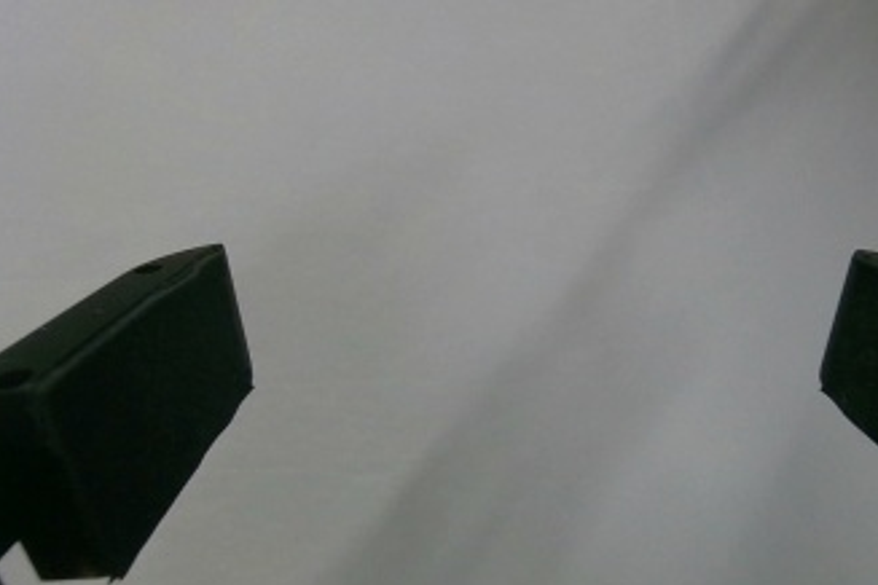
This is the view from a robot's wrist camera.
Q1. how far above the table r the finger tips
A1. The tips are 2.5 inches up.

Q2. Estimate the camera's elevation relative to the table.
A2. The camera is at 6.3 inches.

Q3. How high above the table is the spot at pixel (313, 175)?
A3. It's 0.0 inches up.

